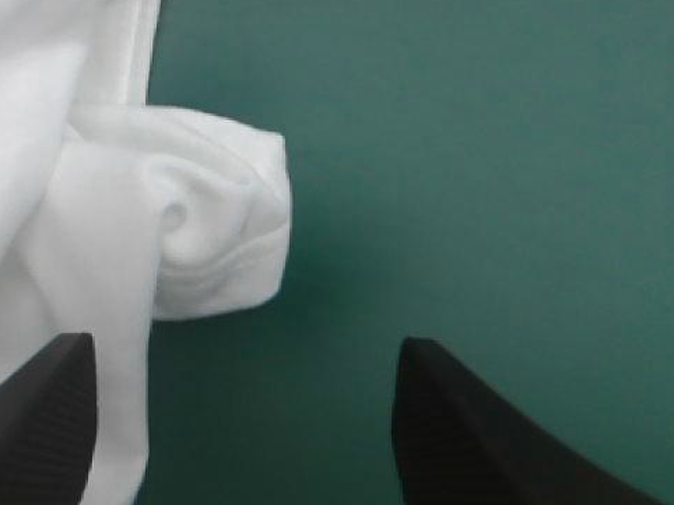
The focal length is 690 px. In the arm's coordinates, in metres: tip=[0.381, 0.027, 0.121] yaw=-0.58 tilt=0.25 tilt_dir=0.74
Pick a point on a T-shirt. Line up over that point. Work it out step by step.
T-shirt: at (213, 216)
Going straight down, the gripper lands at: (232, 316)
Offset right in the image ≈ -0.006 m
Offset up in the image ≈ 0.026 m
Image right, in the arm's axes = (cos(yaw), sin(yaw)) = (cos(-0.58), sin(-0.58)) = (0.836, -0.548)
Image up, in the arm's axes = (-sin(yaw), cos(yaw)) = (0.548, 0.836)
Move = offset right * image right + offset up * image up = -0.006 * (0.836, -0.548) + 0.026 * (0.548, 0.836) = (0.009, 0.025) m
Goal = tip + move = (0.381, 0.027) + (0.009, 0.025) = (0.390, 0.052) m
Length of the move = sqrt(0.009^2 + 0.025^2) = 0.027 m
Lined up already (within 0.02 m)? 0.027 >= 0.02, so no
